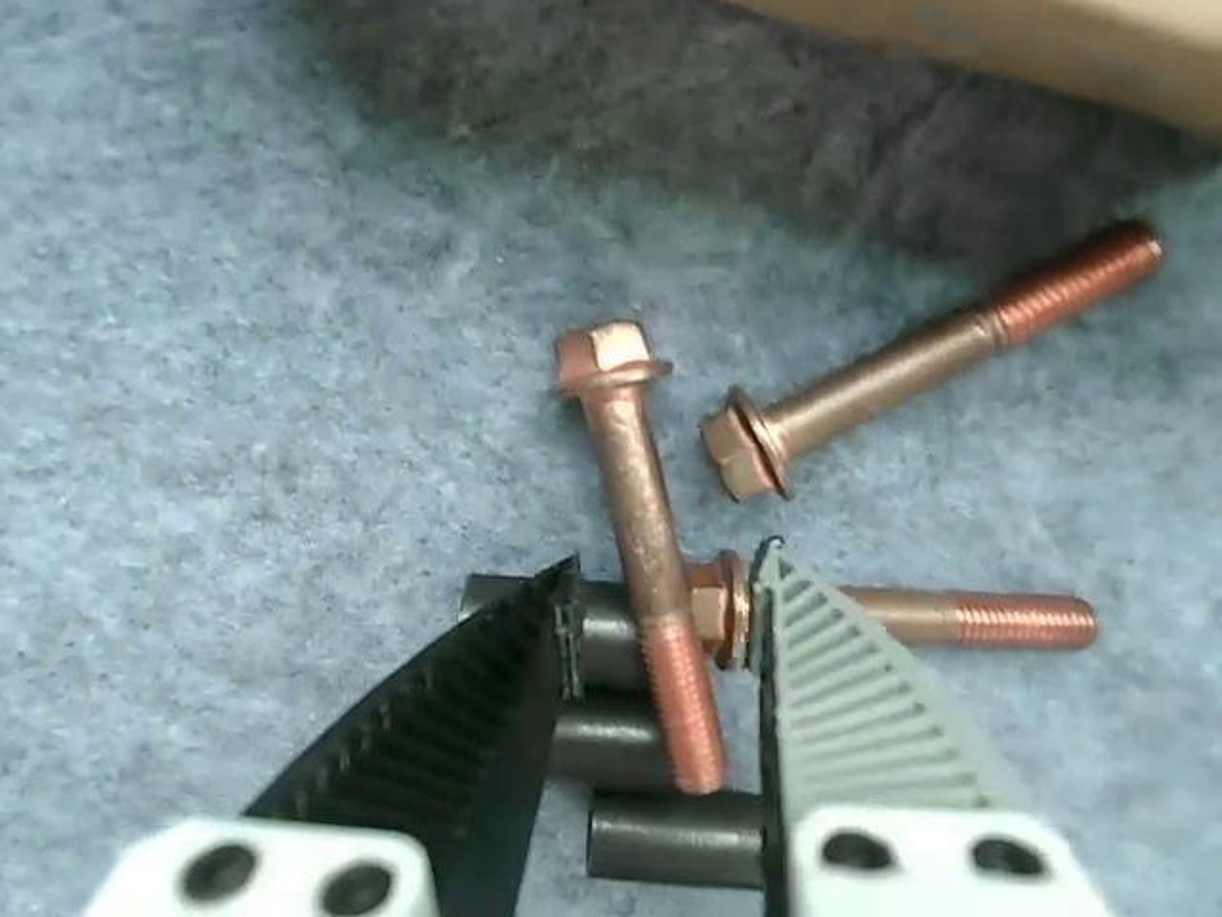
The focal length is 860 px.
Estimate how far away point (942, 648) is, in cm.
16.0
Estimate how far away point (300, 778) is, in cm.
8.6
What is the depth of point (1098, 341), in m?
0.14
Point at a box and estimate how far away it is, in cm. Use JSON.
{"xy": [1142, 56], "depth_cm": 9.2}
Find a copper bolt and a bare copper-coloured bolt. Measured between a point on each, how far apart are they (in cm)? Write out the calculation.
Copper bolt: at (969, 619), depth ≈ 15.0 cm
Bare copper-coloured bolt: at (604, 363), depth ≈ 12.9 cm
Difference in the image plane ≈ 7.6 cm
Depth difference = 15.0 - 12.9 = 2.1 cm
Total distance = √(difference in the image plane² + depth difference²) = √(7.6² + 2.1²) = 7.9 cm
